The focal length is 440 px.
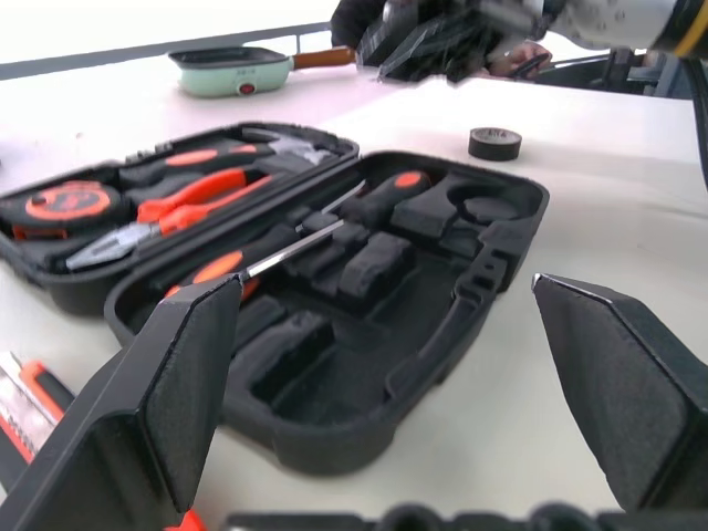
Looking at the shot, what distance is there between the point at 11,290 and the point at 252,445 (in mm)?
184

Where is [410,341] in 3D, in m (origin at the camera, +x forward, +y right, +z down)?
(0.191, 0.024, 0.032)

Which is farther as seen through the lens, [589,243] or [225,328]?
[589,243]

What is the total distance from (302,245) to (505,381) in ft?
0.39

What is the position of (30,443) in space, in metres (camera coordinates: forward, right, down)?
(0.146, -0.111, 0.060)

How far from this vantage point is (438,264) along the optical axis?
9.40 inches

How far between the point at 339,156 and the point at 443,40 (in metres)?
0.12

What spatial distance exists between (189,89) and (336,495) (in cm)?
63.3

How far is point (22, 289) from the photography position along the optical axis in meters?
0.24

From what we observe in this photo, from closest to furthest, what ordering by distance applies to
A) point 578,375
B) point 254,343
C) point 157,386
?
point 157,386
point 578,375
point 254,343

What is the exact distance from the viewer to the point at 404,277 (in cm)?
22.9

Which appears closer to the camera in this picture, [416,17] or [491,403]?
[491,403]

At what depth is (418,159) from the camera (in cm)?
33.2

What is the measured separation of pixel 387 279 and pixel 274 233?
0.07m

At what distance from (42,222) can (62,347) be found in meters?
0.09

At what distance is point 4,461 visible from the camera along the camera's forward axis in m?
0.14

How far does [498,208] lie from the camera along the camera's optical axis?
28.2 cm

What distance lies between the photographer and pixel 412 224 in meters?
0.26

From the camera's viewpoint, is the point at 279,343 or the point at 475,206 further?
the point at 475,206

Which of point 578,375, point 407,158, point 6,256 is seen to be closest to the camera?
point 578,375

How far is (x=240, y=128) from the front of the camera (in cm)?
40.0

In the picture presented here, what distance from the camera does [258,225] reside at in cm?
25.1

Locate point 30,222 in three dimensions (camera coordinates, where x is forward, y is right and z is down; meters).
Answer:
(0.237, -0.181, -0.025)
